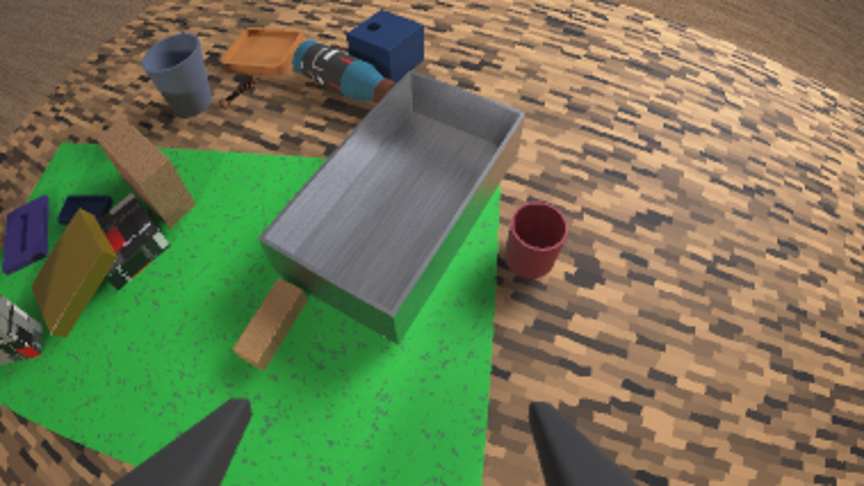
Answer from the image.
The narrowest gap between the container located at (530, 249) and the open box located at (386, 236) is 0.034 m.
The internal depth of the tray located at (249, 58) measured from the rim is 0.010 m.
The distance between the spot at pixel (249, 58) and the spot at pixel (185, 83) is 0.121 m.
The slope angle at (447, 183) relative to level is 0 deg.
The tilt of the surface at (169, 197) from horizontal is 90 deg.
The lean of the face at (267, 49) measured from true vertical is 89 deg.
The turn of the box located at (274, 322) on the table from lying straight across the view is 65 deg.
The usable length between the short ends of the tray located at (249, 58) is 0.084 m.
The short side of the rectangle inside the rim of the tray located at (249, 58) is 0.071 m.
